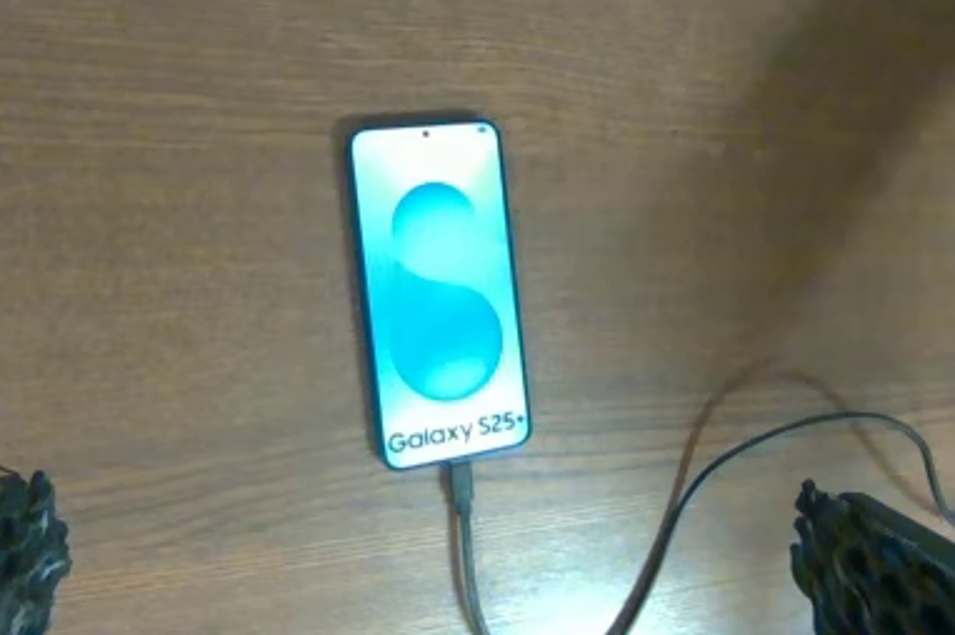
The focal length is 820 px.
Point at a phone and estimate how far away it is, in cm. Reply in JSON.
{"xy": [426, 166], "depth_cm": 38.0}
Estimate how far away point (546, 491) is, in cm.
40.8
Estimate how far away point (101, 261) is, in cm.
33.9
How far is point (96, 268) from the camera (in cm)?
33.8
